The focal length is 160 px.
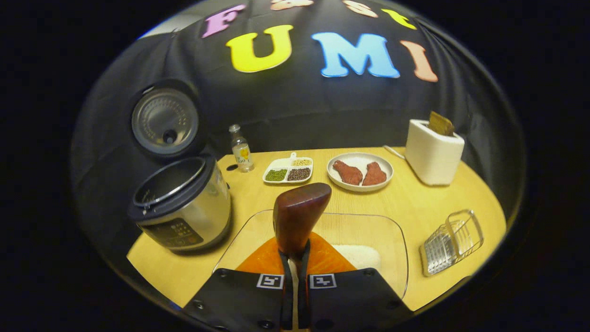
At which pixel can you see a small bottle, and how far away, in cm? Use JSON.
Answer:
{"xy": [241, 149], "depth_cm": 51.0}

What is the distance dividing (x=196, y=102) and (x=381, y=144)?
0.748 m

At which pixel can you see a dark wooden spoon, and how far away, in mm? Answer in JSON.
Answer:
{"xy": [298, 215], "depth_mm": 78}

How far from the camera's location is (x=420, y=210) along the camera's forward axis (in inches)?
9.61

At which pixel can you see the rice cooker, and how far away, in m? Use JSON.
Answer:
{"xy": [183, 210], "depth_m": 0.177}

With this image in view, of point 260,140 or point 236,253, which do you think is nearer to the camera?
point 236,253

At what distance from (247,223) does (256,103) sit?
570 mm

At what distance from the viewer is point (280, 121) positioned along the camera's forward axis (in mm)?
661

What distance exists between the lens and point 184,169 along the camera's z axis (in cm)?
29.2

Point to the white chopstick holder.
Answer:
(434, 156)

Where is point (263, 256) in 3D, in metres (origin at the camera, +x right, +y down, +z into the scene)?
(-0.024, 0.076, 0.091)

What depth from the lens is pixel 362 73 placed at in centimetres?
48.8

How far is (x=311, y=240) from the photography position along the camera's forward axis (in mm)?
116

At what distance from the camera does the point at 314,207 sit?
78 millimetres

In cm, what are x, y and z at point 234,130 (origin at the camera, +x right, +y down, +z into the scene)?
(-20.8, -14.0, 48.6)

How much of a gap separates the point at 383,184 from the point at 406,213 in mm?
110

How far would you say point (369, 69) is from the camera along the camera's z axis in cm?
47.0

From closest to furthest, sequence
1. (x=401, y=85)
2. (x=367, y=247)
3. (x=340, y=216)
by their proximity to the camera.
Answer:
1. (x=367, y=247)
2. (x=340, y=216)
3. (x=401, y=85)

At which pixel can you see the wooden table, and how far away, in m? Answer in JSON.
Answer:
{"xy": [408, 203], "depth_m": 0.277}

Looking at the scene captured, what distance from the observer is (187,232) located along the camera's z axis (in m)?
0.186

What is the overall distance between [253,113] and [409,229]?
73.9cm

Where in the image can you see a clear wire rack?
(453, 241)

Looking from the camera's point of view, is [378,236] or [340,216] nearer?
[378,236]
